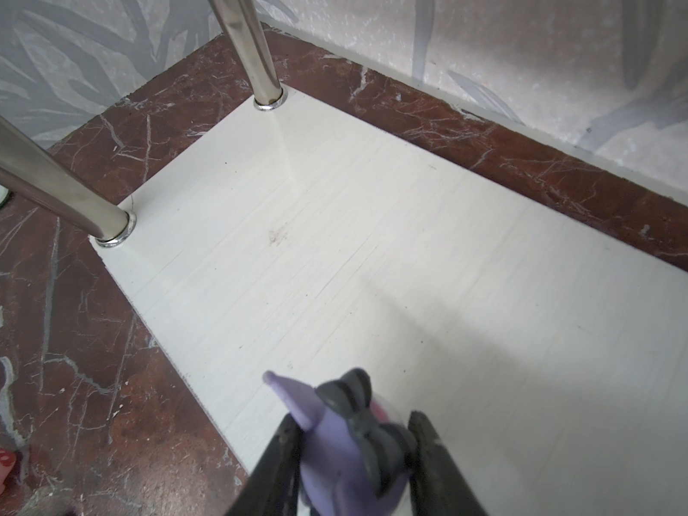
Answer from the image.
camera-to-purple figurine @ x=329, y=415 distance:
8.2 centimetres.
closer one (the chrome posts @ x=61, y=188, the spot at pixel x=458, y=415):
The spot at pixel x=458, y=415.
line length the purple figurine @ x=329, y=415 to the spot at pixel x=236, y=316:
10.6 centimetres.
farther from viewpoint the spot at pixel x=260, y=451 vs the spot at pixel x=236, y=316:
The spot at pixel x=236, y=316.
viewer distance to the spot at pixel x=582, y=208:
22.9 centimetres.
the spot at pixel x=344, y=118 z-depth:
23.1 centimetres.
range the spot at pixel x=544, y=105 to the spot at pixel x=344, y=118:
20.4 centimetres.
